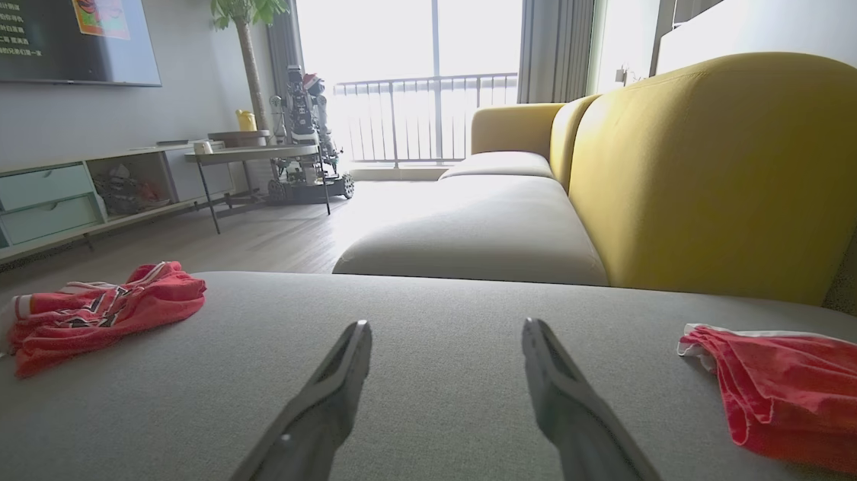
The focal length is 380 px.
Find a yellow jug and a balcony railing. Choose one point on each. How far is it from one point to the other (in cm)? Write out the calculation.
Yellow jug: pixel (246, 120), depth ≈ 281.8 cm
Balcony railing: pixel (424, 109), depth ≈ 365.4 cm
Difference across the image ≈ 137.7 cm
Depth difference = 365.4 - 281.8 = 83.6 cm
Total distance = sqrt(difference across the image^2 + depth difference^2) = sqrt(137.7^2 + 83.6^2) = 161.1 cm
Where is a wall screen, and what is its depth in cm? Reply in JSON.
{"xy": [52, 36], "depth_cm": 180.5}
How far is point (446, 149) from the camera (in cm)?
375.4
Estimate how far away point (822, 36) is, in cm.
62.3
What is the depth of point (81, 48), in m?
1.954
